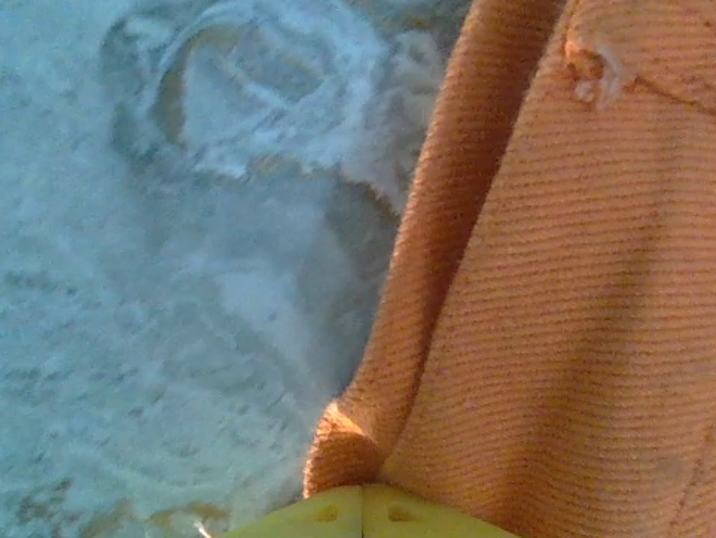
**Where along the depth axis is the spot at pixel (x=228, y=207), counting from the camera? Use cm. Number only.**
7.3

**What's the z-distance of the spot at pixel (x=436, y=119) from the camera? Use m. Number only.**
0.076

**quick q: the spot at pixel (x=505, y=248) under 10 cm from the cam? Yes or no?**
yes

